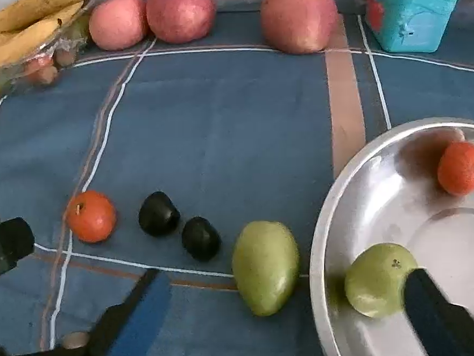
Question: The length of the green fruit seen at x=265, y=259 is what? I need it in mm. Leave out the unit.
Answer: 52

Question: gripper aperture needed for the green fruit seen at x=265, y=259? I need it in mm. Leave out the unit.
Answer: 35

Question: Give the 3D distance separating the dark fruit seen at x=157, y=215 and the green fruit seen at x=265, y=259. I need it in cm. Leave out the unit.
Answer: 7.8

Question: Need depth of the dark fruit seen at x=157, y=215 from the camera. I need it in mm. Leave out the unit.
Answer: 197

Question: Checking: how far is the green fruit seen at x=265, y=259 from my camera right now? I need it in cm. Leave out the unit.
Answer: 16.8

